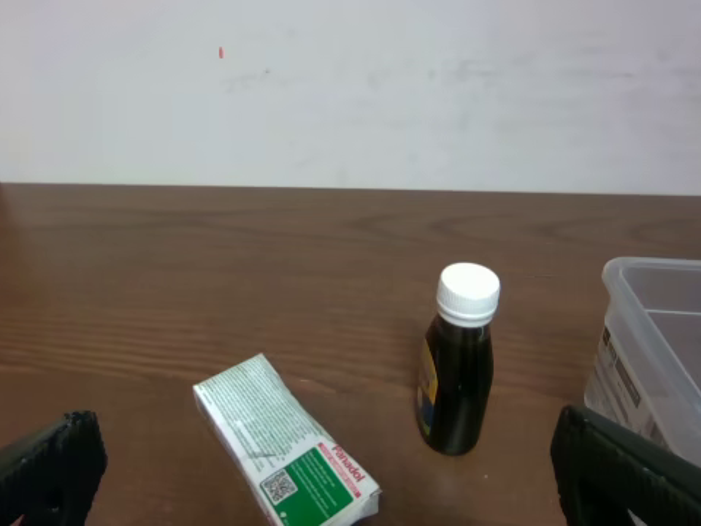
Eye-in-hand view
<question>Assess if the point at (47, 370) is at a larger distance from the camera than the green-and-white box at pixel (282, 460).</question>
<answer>yes</answer>
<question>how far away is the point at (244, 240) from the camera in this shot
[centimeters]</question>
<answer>roughly 49.6 cm</answer>
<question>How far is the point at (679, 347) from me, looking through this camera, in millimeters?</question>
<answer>roughly 277 mm</answer>
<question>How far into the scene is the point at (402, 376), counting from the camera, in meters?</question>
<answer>roughly 0.334 m</answer>
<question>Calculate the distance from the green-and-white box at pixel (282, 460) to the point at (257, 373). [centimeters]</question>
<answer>roughly 6.3 cm</answer>
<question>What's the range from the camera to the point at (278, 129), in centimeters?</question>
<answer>roughly 57.4 cm</answer>
